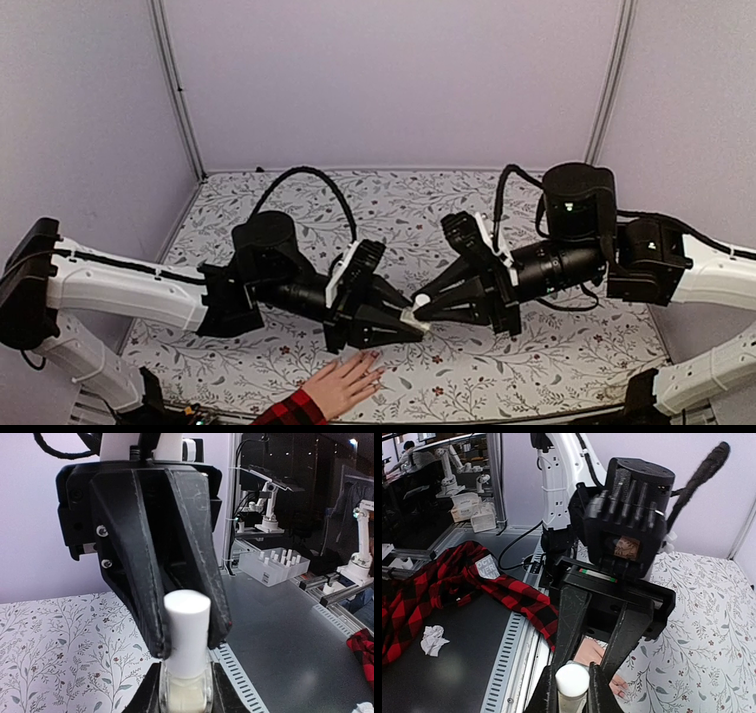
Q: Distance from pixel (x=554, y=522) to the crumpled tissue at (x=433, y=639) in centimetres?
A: 39.9
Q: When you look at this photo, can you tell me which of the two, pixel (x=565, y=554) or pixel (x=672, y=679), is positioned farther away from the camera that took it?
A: pixel (x=565, y=554)
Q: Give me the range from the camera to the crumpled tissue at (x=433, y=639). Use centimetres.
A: 36.6
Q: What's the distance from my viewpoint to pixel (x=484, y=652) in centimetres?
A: 38.1
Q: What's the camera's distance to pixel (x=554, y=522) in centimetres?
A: 45.7
